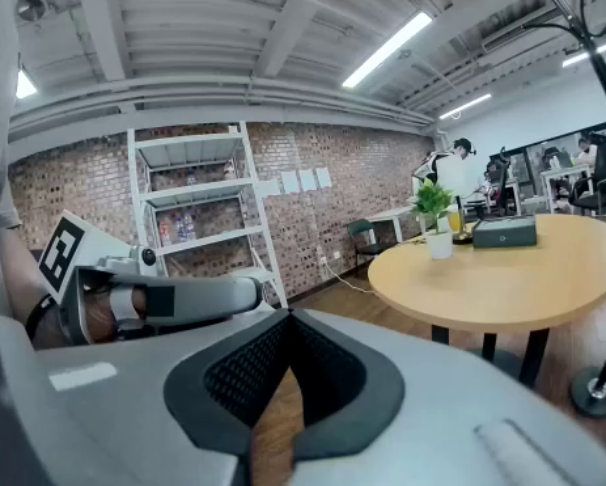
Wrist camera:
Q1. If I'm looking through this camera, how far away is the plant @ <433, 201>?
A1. 0.71 m from the camera.

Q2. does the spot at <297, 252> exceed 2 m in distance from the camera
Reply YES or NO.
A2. YES

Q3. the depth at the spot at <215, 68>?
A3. It's roughly 1.80 m from the lens.

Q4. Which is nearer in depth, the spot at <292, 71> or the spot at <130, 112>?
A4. The spot at <130, 112>.

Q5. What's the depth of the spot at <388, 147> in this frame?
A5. It's 3.73 m away.

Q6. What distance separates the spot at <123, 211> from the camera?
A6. The camera is 1.72 m from the spot at <123, 211>.

